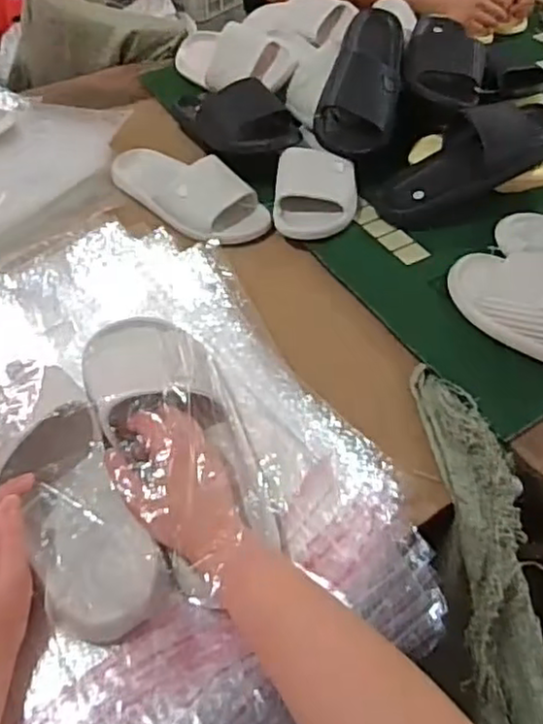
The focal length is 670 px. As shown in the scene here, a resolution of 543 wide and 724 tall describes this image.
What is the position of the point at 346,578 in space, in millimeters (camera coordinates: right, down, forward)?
(60, 161, 563)

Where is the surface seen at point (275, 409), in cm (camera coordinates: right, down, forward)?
(0.5, 3.6, 62.6)

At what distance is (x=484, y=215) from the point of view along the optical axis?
0.819 m

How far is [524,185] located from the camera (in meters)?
0.831

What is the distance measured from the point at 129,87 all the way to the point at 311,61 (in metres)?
0.384

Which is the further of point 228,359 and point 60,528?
point 228,359

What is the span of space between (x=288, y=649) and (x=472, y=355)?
37.1cm

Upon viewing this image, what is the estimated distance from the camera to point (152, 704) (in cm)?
51.5

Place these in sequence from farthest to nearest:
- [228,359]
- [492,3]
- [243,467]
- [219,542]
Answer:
[492,3]
[228,359]
[243,467]
[219,542]

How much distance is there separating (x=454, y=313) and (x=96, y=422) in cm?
39.7

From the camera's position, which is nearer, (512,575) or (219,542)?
(219,542)

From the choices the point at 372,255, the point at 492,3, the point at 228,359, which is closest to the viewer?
the point at 228,359

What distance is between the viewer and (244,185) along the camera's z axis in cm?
85.9

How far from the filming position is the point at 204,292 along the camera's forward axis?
2.369ft

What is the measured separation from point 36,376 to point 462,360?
42.8cm

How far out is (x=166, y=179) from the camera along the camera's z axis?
872 mm

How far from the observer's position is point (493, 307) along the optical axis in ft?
2.348

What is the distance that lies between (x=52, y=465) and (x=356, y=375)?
303 millimetres

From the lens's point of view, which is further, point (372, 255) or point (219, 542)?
point (372, 255)

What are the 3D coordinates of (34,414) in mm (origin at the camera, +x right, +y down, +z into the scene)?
(-191, 36, 567)

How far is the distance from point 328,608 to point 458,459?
0.217 m

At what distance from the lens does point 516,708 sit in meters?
0.631

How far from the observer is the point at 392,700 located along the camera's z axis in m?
0.432
